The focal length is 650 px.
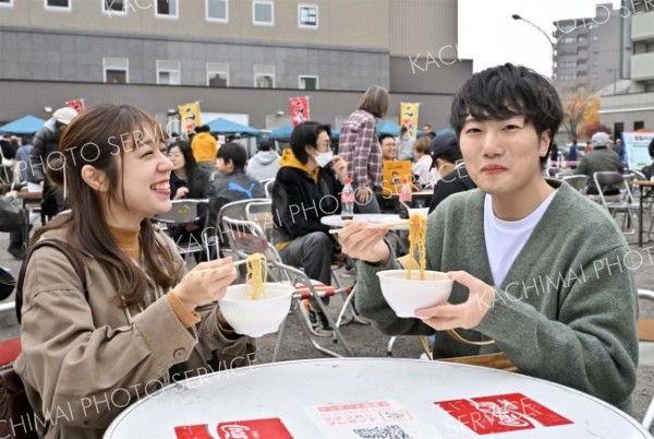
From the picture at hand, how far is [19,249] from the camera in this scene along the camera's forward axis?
791cm

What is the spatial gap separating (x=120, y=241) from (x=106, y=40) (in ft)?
81.1

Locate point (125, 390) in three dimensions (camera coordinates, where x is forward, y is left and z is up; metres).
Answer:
(1.41, 0.43, -0.37)

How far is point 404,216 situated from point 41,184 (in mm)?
4629

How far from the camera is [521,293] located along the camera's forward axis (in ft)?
5.76

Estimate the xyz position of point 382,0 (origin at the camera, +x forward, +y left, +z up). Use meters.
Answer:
(28.02, -2.37, 9.41)

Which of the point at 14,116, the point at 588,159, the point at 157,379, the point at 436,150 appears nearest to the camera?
the point at 157,379

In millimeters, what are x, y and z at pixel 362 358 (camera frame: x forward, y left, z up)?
(1678, -91, -358)

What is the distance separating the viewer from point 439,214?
2029mm

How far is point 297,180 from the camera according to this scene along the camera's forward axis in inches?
203

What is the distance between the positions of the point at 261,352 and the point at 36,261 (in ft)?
9.90

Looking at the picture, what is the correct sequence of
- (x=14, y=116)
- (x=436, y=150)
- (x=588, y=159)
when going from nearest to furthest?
(x=436, y=150) < (x=588, y=159) < (x=14, y=116)

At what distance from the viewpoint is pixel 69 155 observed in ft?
5.73

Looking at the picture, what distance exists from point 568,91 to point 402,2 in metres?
37.1

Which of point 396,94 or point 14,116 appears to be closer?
point 14,116

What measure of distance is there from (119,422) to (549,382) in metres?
0.94

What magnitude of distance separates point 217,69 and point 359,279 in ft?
84.3

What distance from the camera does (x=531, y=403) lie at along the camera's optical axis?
1375 mm

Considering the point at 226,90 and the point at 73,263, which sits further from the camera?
the point at 226,90

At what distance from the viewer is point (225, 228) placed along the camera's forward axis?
5090mm

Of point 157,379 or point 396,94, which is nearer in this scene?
point 157,379

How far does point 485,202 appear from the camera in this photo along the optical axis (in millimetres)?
1938

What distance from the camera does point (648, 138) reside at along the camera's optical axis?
42.7 feet
